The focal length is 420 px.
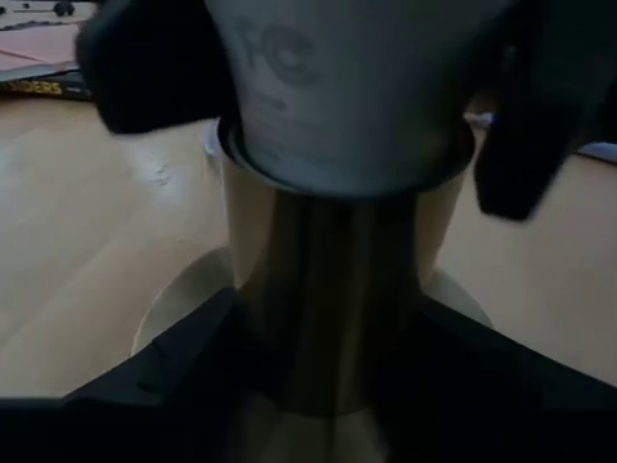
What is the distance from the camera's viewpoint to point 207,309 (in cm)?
8.9

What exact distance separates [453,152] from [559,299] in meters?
0.11

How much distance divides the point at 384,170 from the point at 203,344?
4.3 centimetres

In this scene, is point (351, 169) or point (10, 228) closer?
point (351, 169)

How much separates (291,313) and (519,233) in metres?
0.14

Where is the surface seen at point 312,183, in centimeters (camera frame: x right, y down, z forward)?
(0.1, -0.7, 6.4)

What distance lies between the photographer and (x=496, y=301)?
0.489 feet

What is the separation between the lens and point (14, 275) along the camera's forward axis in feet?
0.48

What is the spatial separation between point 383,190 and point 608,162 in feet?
0.80

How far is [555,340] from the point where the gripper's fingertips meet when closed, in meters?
0.08

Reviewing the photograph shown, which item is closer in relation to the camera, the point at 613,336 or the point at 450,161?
the point at 450,161

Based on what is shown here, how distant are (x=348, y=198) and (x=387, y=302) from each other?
25mm

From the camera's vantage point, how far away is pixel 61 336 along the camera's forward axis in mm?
126

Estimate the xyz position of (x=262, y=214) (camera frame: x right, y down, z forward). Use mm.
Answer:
(-8, -3, 69)

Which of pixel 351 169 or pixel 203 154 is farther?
pixel 203 154

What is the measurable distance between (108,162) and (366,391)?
20.1 centimetres

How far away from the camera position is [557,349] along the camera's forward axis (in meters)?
0.13

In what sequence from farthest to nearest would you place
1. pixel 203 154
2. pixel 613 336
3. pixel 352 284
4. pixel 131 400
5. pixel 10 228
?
1. pixel 203 154
2. pixel 10 228
3. pixel 613 336
4. pixel 352 284
5. pixel 131 400

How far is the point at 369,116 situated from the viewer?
0.06m

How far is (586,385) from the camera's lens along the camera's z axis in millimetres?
63

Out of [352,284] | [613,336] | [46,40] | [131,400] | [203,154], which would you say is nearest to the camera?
[131,400]

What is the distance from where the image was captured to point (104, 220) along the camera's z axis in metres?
0.18

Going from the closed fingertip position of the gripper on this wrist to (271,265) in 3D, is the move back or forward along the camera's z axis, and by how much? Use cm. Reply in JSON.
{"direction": "back", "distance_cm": 3.6}

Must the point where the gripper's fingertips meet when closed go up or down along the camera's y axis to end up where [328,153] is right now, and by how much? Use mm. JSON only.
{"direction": "up", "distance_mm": 31}

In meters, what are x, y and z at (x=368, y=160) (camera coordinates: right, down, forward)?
(0.009, -0.010, 0.061)

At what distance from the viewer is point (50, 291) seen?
0.465ft

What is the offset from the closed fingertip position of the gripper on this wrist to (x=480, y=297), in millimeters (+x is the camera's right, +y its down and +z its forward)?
(58, 3, 41)
